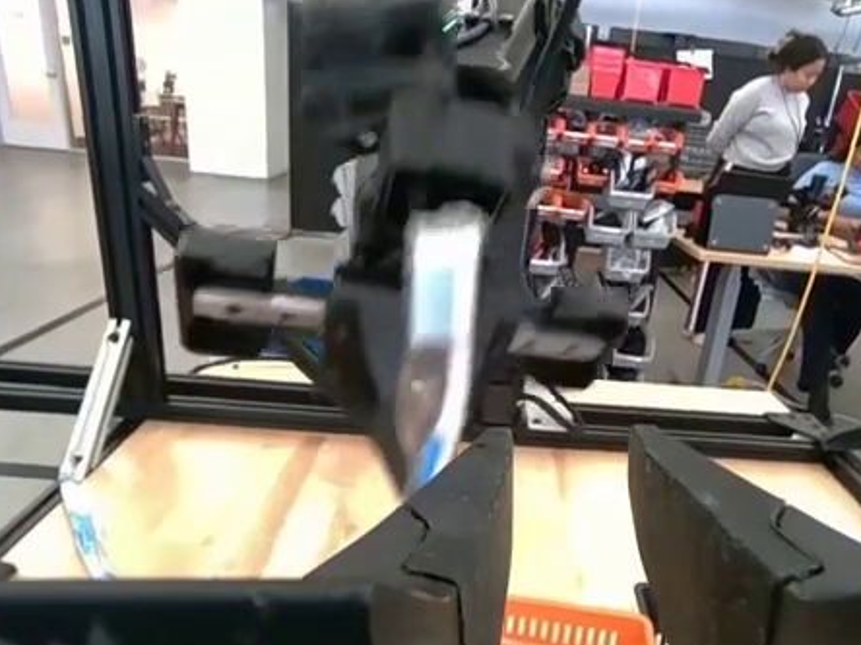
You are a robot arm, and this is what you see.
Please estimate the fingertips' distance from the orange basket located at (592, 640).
31.6 cm
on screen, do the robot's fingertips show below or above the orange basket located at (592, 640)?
above
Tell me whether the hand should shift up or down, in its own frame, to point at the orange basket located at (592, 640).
down
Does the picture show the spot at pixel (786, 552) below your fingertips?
yes
